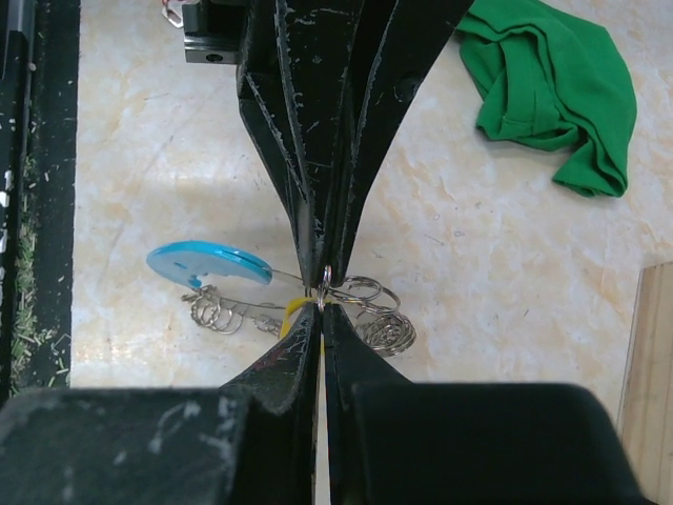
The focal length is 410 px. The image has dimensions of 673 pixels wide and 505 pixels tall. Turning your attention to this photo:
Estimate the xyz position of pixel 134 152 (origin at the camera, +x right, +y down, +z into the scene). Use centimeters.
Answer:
(-16.1, -8.3, 32.6)

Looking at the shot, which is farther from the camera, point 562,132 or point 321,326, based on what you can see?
point 562,132

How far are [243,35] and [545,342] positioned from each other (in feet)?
1.13

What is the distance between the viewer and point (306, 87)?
105 mm

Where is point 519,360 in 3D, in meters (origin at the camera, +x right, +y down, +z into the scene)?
(0.156, 0.089, 0.349)

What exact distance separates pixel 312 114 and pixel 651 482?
0.37 metres

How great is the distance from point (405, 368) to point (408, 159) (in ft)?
0.61

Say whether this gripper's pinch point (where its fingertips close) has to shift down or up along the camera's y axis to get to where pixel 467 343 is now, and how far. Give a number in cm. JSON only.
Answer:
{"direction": "down", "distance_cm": 5.3}

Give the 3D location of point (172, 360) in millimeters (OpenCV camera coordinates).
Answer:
(-115, 74, 290)

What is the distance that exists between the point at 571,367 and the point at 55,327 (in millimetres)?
415

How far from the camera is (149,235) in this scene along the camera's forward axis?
0.31 m

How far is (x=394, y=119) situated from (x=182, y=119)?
0.28 metres

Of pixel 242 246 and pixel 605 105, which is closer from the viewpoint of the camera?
pixel 242 246

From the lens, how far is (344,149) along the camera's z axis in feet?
0.40

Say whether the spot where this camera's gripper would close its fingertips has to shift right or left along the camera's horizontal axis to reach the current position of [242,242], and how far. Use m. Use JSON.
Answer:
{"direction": "left", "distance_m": 0.070}

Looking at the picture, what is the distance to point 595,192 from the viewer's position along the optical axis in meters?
0.40

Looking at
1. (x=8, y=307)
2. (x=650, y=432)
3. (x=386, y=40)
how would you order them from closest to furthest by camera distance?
(x=386, y=40)
(x=8, y=307)
(x=650, y=432)

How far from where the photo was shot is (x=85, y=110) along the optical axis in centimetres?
32.6

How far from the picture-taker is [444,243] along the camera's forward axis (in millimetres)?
364

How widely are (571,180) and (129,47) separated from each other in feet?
1.39

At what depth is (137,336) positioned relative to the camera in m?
0.29

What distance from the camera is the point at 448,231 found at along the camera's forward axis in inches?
14.49

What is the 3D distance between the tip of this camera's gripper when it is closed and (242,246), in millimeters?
190

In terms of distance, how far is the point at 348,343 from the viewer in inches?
4.06

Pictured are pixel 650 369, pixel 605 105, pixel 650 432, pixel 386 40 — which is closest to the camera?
pixel 386 40

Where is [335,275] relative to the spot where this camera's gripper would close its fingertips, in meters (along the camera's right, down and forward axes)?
(0.004, -0.013, 0.002)

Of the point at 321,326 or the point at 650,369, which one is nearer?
the point at 321,326
